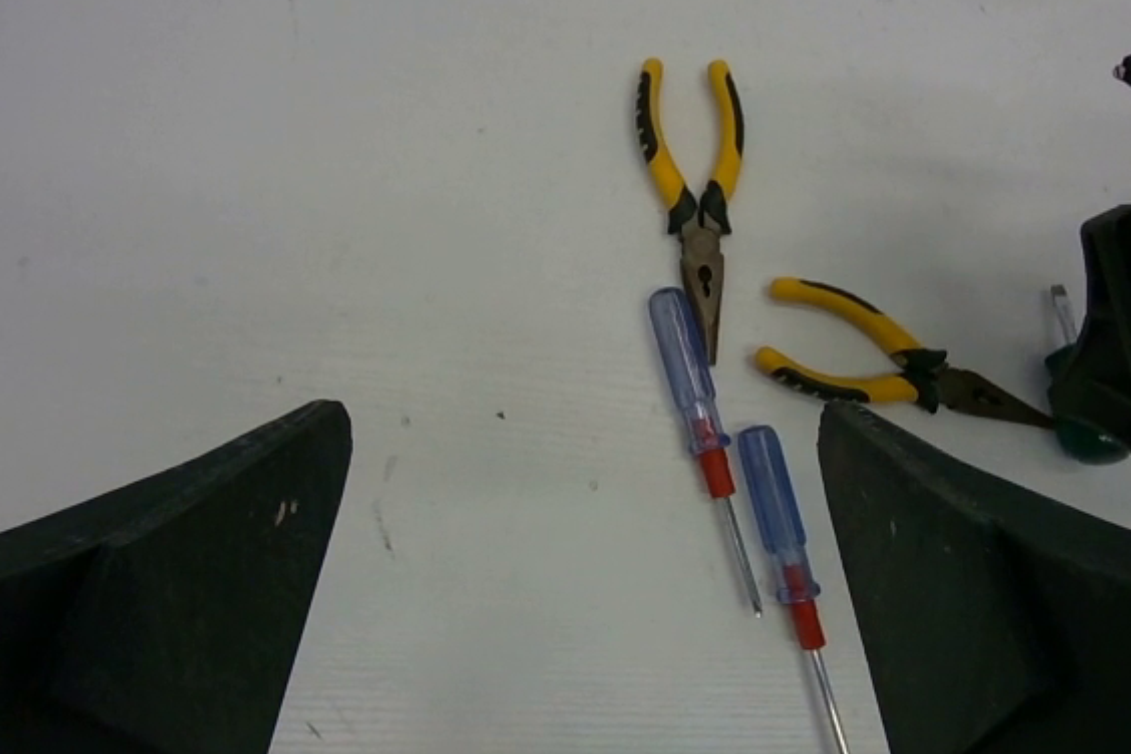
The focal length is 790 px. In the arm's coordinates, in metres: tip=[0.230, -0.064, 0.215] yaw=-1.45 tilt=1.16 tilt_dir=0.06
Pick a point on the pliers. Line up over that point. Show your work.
Pliers: pixel (698, 221)
Going straight down, the gripper lands at: (539, 497)
Offset right in the picture ≈ 0.077 m
Offset up in the picture ≈ 0.135 m
Picture right, in the arm's axes = (cos(yaw), sin(yaw)) = (cos(-1.45), sin(-1.45)) = (0.121, -0.993)
Picture up, in the arm's axes = (-sin(yaw), cos(yaw)) = (0.993, 0.121)
Move = offset right × picture right + offset up × picture up = 0.077 × (0.121, -0.993) + 0.135 × (0.993, 0.121) = (0.143, -0.060) m
Target = tip + move = (0.230, -0.064) + (0.143, -0.060) = (0.373, -0.124) m
Distance to move = √(0.143² + (-0.060)²) = 0.155 m
Lined up already (within 0.02 m)? 0.155 ≥ 0.02, so no
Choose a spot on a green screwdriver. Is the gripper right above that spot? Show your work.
Green screwdriver: pixel (1081, 446)
Going straight down, the gripper lands at: (539, 497)
Offset right in the picture ≈ 0.266 m
Offset up in the picture ≈ 0.024 m
Picture right, in the arm's axes = (cos(yaw), sin(yaw)) = (cos(-1.45), sin(-1.45)) = (0.121, -0.993)
Picture up, in the arm's axes = (-sin(yaw), cos(yaw)) = (0.993, 0.121)
Move = offset right × picture right + offset up × picture up = 0.266 × (0.121, -0.993) + 0.024 × (0.993, 0.121) = (0.056, -0.261) m
Target = tip + move = (0.230, -0.064) + (0.056, -0.261) = (0.286, -0.325) m
Distance to move = √(0.056² + (-0.261)²) = 0.267 m
Lined up (within 0.02 m)? 0.267 ≥ 0.02, so no
